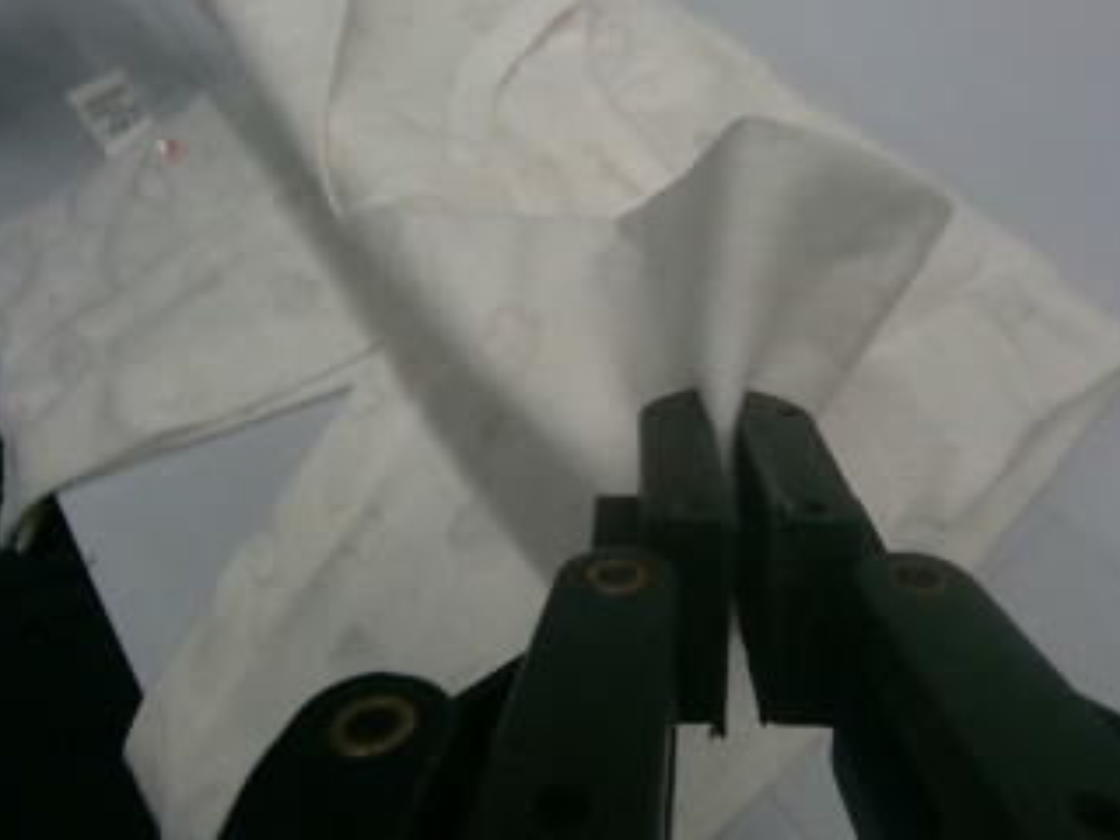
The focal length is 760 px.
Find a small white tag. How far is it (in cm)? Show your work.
Location: (106, 99)
Endpoints: (88, 125), (139, 94)
Size in pixels = sqrt((139 - 88)^2 + (125 - 94)^2) = 60 px
True size ≈ 2.1 cm
Depth = focal length * true size / size in pixels = 760 * 2.1 / 60 = 26.6 cm
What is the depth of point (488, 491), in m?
0.195
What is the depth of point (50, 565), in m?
0.235
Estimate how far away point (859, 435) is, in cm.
18.9
